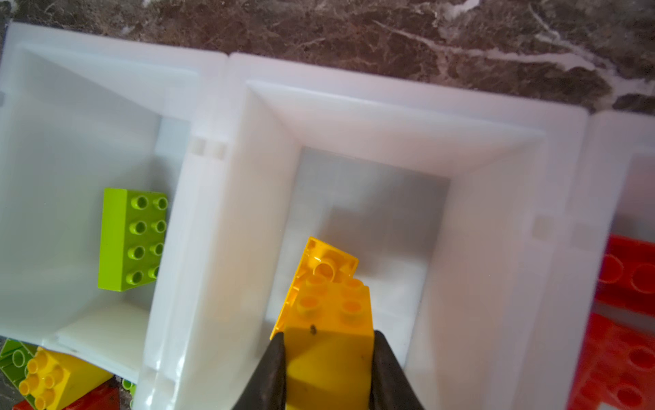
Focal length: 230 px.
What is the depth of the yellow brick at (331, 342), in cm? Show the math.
True span ≈ 3.0 cm
Endpoints: (284, 342), (373, 342)
Span in the image = 373 − 284 = 89 px
Distance = focal length × true span ÷ span in the image = 230 × 3.0 ÷ 89 = 7.8 cm
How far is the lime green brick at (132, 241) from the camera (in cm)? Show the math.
True span ≈ 6.2 cm
Endpoints: (129, 289), (136, 191)
Span in the image = √((136 − 129)² + (289 − 191)²) = 98 px
Distance = focal length × true span ÷ span in the image = 230 × 6.2 ÷ 98 = 14.6 cm
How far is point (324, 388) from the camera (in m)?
0.077
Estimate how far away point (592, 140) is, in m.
0.066
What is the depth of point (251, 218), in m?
0.109
